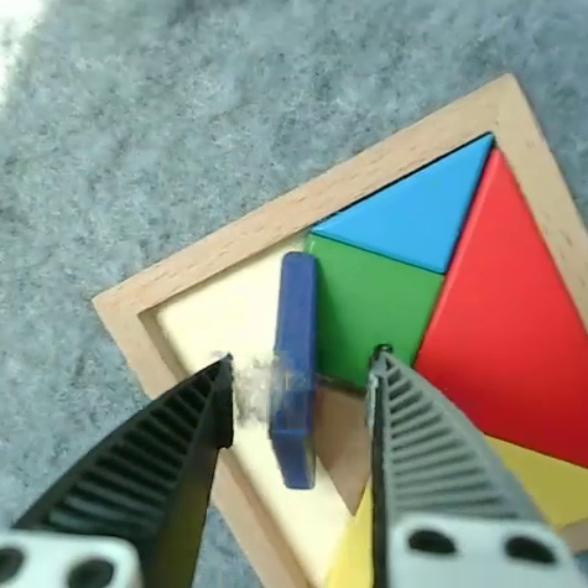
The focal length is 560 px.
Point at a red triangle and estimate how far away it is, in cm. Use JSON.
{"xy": [514, 341], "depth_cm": 13.9}
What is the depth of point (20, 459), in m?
0.178
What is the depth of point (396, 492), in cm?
8.7
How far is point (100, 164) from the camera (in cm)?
15.3
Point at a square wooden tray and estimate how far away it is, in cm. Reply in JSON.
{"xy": [243, 235], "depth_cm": 14.3}
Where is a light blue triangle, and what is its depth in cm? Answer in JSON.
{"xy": [415, 212], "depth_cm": 13.5}
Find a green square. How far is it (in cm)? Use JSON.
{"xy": [371, 310], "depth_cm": 14.2}
